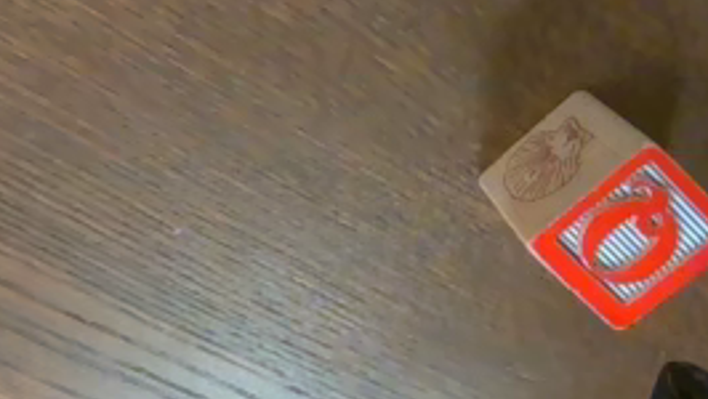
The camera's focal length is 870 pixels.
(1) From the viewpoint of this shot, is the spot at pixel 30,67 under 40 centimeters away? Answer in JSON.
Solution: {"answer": true}
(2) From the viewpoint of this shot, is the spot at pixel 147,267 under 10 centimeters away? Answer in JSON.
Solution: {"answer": false}
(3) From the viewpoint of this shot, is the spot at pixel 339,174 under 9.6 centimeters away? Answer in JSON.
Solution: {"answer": false}
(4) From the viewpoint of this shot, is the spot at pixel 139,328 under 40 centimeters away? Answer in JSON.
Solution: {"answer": true}
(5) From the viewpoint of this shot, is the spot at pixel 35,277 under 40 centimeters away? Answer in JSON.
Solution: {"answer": true}
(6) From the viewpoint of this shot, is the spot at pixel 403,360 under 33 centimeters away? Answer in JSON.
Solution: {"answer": true}
